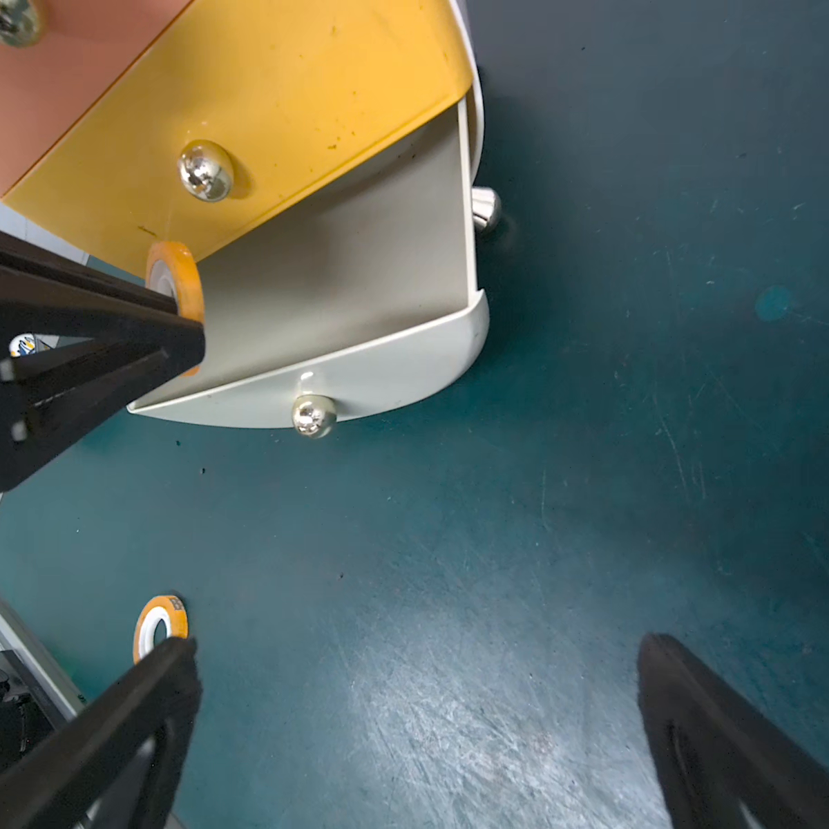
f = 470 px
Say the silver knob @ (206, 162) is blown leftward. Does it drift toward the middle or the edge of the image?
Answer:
The edge.
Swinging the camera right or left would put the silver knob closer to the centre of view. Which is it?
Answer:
Left.
